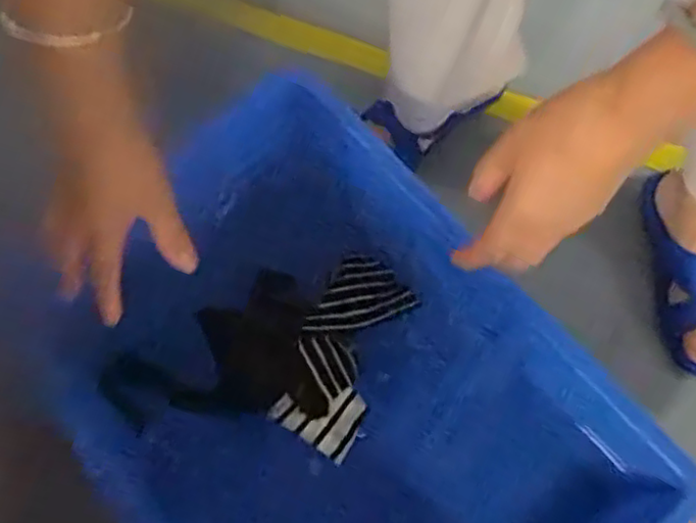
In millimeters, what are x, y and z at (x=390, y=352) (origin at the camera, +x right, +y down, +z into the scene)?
(40, 86, 634)

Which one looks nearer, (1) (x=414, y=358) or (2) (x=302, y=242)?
(1) (x=414, y=358)

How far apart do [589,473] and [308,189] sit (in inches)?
14.79

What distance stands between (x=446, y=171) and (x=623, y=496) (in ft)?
2.81

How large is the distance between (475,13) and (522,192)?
0.33 meters

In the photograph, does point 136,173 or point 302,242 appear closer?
point 136,173

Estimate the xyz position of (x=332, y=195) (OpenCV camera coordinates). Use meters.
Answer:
(-0.016, -0.068, 0.697)

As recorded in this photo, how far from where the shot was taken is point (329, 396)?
0.62 meters

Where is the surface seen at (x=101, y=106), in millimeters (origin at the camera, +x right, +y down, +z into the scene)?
(-136, -86, 372)

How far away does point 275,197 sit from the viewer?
0.70 m

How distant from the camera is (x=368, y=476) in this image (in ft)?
1.93

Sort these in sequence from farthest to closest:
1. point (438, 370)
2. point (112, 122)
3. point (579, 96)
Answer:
point (438, 370), point (112, 122), point (579, 96)

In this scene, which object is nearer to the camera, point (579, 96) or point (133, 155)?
point (579, 96)

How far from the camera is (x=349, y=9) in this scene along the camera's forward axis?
685mm

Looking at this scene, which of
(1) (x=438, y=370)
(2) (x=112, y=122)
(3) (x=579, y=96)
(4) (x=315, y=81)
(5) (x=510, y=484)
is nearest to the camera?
(3) (x=579, y=96)

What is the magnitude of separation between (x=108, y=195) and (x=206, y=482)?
0.32 m

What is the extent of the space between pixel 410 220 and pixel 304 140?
141 mm

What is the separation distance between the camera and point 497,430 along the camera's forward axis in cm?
58.1

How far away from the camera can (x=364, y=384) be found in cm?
62.5

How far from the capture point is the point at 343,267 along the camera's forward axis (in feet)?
2.24

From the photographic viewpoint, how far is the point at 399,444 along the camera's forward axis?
0.60 m

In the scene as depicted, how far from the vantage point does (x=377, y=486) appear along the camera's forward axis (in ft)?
1.91

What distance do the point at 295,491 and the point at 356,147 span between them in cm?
34.0
